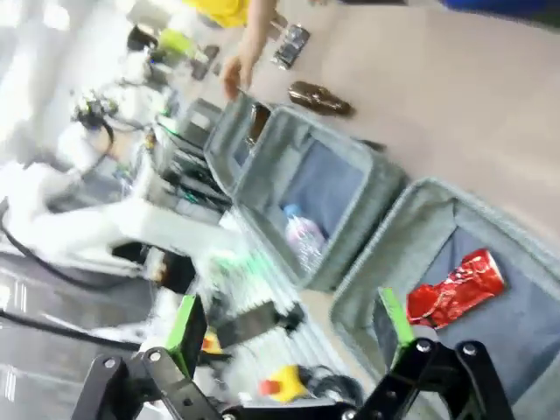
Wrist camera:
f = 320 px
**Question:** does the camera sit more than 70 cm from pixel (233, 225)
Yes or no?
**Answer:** yes

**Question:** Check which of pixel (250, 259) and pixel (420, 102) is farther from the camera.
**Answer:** pixel (250, 259)

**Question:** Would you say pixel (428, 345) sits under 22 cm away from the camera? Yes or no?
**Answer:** yes

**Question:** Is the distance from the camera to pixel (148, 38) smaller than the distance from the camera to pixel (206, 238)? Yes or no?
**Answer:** no

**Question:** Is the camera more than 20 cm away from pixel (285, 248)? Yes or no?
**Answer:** yes

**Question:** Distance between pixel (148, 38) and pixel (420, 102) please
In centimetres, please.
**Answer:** about 563.6 cm

